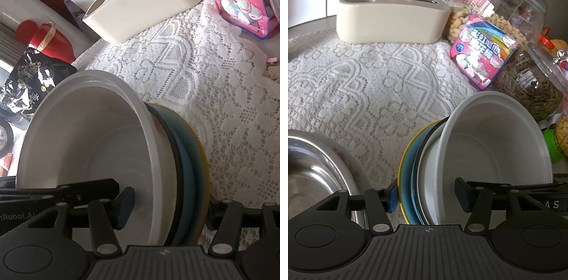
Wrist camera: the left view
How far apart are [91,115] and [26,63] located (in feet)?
1.387

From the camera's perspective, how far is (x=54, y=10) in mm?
1406

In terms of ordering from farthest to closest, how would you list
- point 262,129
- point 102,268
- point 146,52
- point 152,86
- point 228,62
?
point 146,52 > point 152,86 > point 228,62 > point 262,129 > point 102,268

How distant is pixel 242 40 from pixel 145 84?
15.3 centimetres

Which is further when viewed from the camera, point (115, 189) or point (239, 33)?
point (239, 33)

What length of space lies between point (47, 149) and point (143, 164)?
8.0cm

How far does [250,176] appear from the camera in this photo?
146 mm

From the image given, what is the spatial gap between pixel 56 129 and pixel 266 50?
0.236 meters

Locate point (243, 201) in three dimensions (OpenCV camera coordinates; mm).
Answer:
(87, 53, 143)

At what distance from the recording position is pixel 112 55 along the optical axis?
1.303 feet

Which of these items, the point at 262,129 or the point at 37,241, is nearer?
the point at 37,241

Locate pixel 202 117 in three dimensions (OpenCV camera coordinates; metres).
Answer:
(0.067, -0.025, 0.201)

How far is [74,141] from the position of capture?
158 millimetres

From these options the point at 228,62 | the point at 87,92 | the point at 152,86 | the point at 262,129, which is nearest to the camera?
the point at 87,92

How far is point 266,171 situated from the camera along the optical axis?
0.137 metres

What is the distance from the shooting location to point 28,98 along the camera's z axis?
1.607ft

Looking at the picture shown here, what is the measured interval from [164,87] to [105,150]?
0.138 meters

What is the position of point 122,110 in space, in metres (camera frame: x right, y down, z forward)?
(-0.013, -0.021, 0.137)

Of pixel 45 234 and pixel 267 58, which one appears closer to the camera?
pixel 45 234

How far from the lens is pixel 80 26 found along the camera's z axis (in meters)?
1.659

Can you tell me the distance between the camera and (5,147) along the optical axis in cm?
208.7

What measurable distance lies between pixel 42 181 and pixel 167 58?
0.237m

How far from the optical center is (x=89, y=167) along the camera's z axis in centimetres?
16.6
